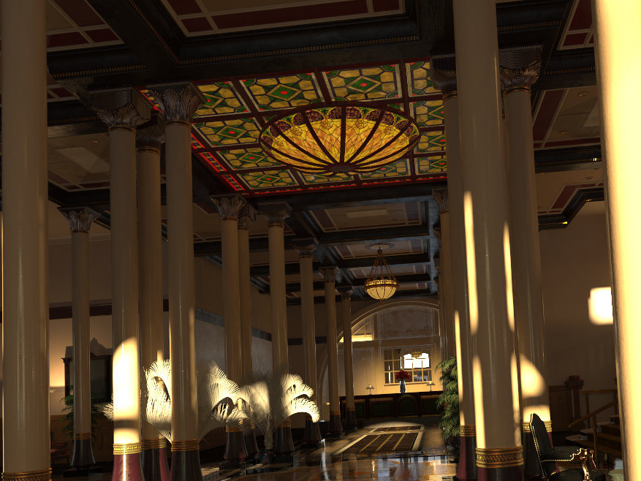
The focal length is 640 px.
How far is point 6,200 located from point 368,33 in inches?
197

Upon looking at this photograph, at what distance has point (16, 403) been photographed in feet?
17.6

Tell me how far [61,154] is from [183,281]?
5.23 metres

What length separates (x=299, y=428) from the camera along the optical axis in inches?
1130

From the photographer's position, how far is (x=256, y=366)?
1010 inches

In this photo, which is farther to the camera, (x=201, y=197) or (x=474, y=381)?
(x=201, y=197)

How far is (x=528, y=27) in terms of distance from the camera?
27.8 ft

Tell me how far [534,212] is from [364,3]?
340 centimetres

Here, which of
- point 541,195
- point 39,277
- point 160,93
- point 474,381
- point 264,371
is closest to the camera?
point 474,381

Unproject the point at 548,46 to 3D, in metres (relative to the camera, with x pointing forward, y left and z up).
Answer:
(8.83, -3.03, 2.57)

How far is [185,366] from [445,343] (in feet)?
32.3

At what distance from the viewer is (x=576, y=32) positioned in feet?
29.7

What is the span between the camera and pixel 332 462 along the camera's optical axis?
12933 millimetres

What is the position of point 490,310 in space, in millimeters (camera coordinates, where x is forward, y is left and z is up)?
(4833, -1324, -531)

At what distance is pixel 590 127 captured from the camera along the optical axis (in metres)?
12.2

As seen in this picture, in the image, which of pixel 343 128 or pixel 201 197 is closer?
pixel 343 128

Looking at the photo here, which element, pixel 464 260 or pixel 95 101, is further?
pixel 95 101

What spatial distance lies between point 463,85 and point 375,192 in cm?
974

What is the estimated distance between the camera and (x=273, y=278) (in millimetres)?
14657

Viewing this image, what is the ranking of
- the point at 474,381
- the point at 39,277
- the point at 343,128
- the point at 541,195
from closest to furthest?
the point at 474,381 → the point at 39,277 → the point at 343,128 → the point at 541,195

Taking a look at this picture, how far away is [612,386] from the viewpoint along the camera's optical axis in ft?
57.2

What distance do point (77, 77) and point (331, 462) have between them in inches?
332

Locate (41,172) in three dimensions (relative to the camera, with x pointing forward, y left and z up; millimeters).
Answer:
(5948, 2409, 557)
